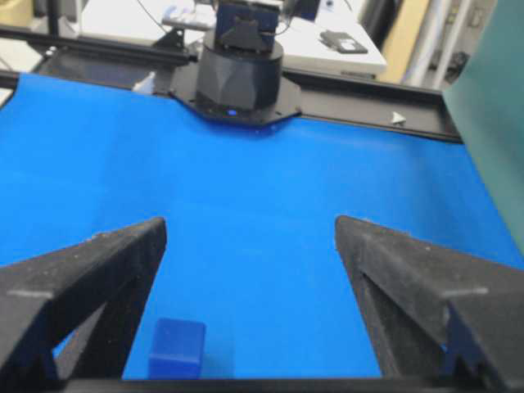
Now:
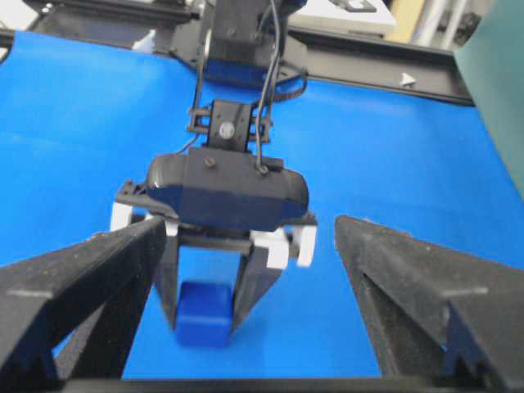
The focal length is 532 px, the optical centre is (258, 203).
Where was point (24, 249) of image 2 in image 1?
hidden
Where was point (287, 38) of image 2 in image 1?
[282, 79]
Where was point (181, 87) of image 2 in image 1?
[179, 126]
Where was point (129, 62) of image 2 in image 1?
[129, 102]
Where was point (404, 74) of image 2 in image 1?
[394, 113]
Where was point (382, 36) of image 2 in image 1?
[374, 76]
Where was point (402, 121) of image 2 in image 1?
[393, 158]
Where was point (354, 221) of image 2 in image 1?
on the gripper
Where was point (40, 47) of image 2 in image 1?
[44, 89]
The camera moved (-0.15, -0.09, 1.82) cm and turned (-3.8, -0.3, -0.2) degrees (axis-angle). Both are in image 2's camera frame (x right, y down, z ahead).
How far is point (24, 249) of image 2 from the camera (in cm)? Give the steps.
In image 1: hidden, so can't triangulate
Estimated depth: about 46.4 cm
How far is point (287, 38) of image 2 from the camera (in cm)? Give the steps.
In image 1: (282, 79)
Lens distortion: small
With the camera's turn undone = (282, 79) rotated by (3.8, 0.3, 0.2) degrees = (286, 41)
Parallax in y = 41 - 38 = 3 px, too small to triangulate
Estimated depth: about 82.8 cm
